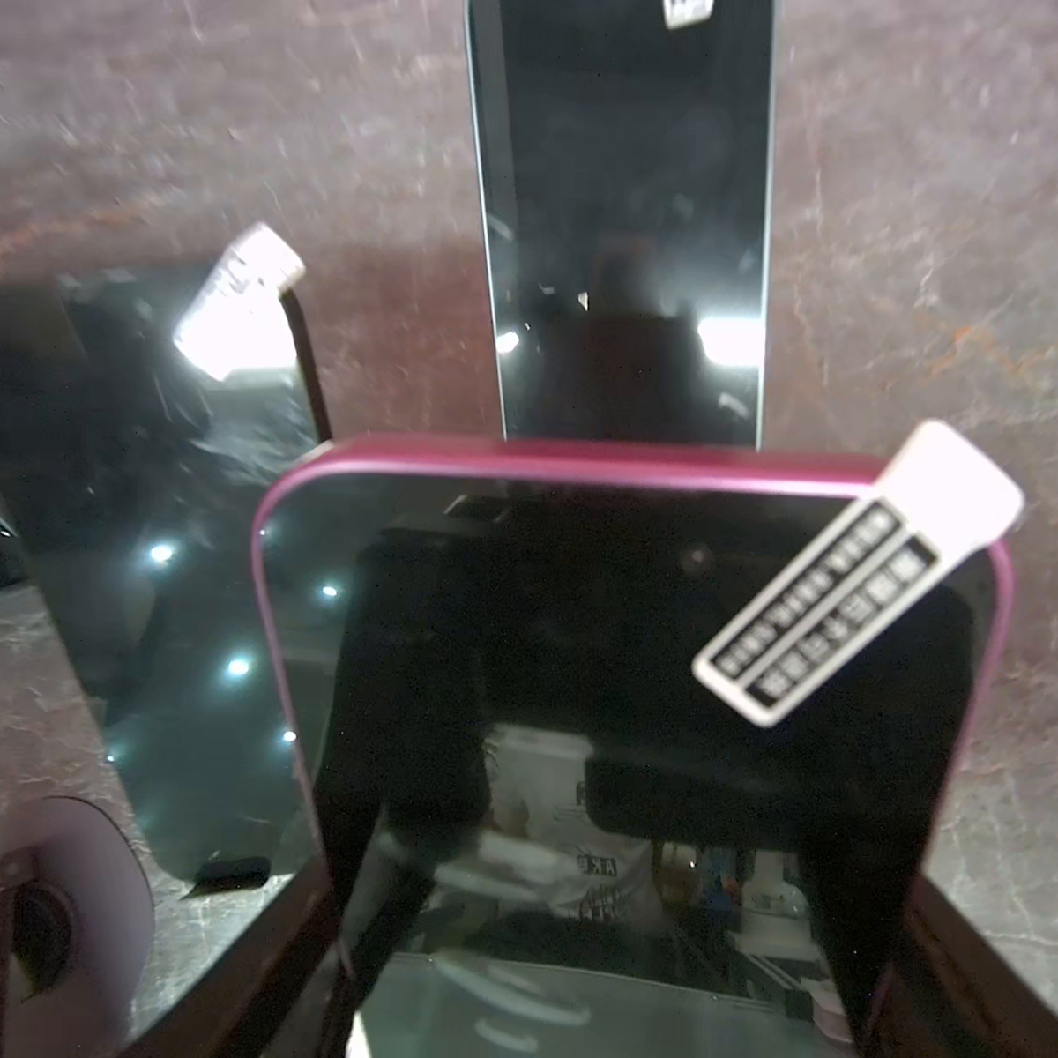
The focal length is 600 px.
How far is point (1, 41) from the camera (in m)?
0.311
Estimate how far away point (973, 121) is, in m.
0.278
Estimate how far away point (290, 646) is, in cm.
6.1
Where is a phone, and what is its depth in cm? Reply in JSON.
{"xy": [623, 93], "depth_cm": 13.8}
